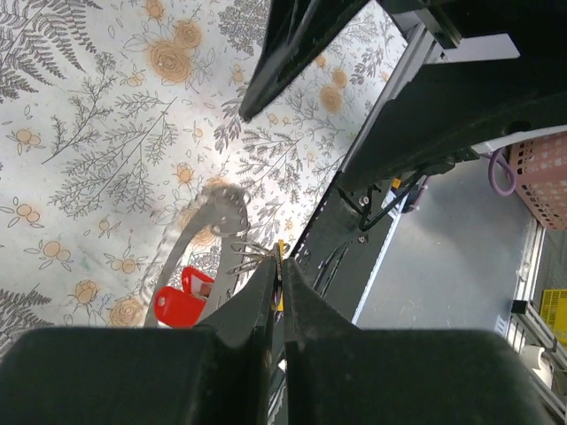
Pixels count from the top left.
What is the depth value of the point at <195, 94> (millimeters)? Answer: About 366 mm from the camera.
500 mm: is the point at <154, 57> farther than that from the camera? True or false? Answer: False.
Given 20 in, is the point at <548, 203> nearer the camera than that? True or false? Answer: False.
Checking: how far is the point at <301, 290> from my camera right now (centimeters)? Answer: Estimated at 10.1 cm.
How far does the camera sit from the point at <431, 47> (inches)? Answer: Roughly 25.3 in from the viewpoint.
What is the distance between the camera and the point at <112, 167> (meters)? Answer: Roughly 0.312 m.
